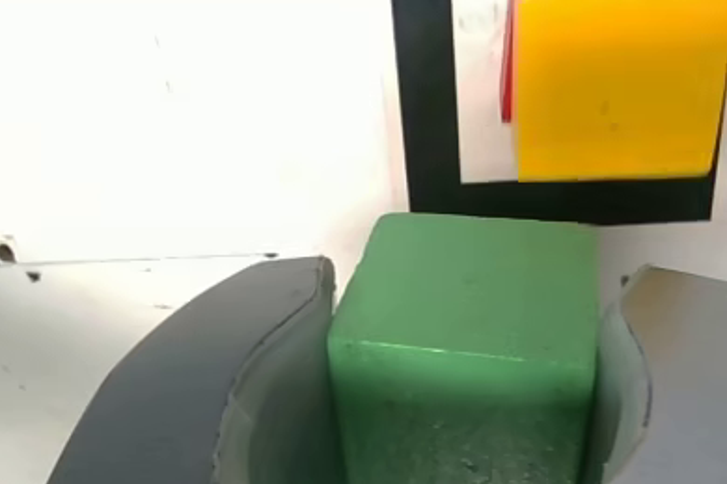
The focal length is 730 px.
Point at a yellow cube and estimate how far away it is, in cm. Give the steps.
Position in the image: (623, 47)
Edges: (515, 71), (726, 67)
Apparent size = √((726 − 515)² + (71 − 67)²) = 211 px
Physical size ≈ 4.0 cm
Distance = focal length × physical size ÷ apparent size = 730 × 4.0 ÷ 211 = 13.8 cm
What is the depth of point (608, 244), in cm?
24.6
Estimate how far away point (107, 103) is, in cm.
25.2
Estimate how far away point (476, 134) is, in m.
0.23
